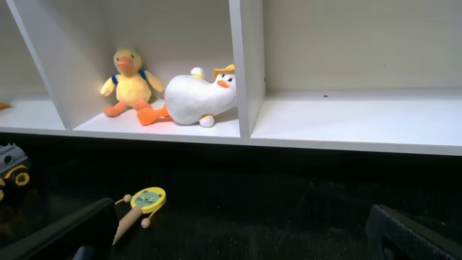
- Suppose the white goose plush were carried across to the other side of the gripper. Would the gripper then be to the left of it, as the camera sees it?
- Yes
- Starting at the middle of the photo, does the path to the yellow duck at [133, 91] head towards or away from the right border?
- Away from
